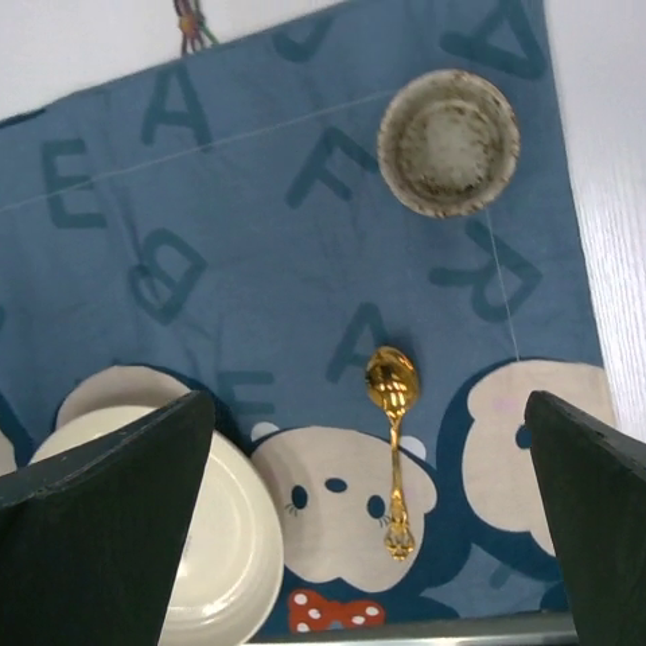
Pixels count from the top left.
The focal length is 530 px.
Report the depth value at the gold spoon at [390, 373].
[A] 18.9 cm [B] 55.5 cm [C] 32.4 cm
C
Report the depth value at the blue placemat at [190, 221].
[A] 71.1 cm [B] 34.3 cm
B
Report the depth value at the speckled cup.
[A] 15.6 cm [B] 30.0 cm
B
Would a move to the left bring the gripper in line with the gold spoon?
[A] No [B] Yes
A
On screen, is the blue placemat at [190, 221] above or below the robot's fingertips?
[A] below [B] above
B
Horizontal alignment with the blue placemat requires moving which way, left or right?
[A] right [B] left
B
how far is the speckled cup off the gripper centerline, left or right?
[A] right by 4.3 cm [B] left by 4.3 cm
A
